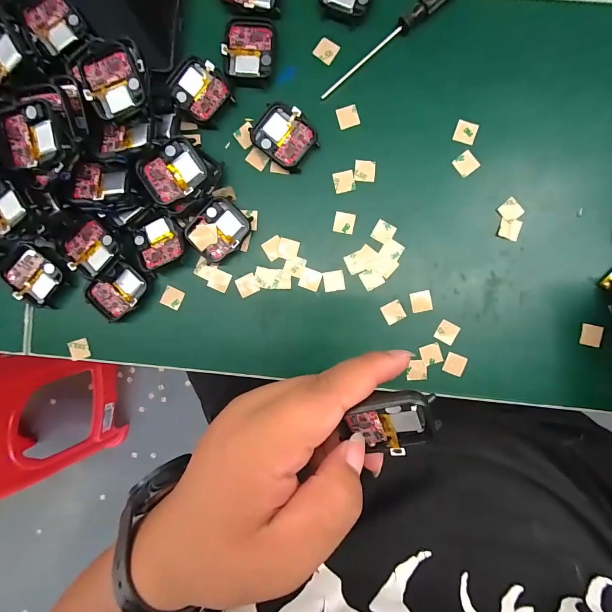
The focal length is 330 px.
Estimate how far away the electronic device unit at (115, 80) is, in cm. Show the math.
Edges: (110, 41), (110, 120)
Physical size ≈ 5.3 cm
Size in the image = 120 - 41 = 79 px
Depth = focal length × physical size / size in the image = 330 × 5.3 / 79 = 22.1 cm
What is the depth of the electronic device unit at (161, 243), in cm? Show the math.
Edges: (136, 255), (182, 232)
Physical size ≈ 3.8 cm
Size in the image = √((182 - 136)² + (255 - 232)²) = 51 px
Depth = focal length × physical size / size in the image = 330 × 3.8 / 51 = 24.6 cm
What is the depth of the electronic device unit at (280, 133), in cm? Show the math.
Edges: (262, 115), (307, 154)
Physical size ≈ 4.4 cm
Size in the image = √((307 - 262)² + (154 - 115)²) = 60 px
Depth = focal length × physical size / size in the image = 330 × 4.4 / 60 = 24.2 cm
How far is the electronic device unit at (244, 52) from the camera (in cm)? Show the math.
Edges: (248, 18), (248, 86)
Physical size ≈ 4.9 cm
Size in the image = 86 - 18 = 68 px
Depth = focal length × physical size / size in the image = 330 × 4.9 / 68 = 23.8 cm
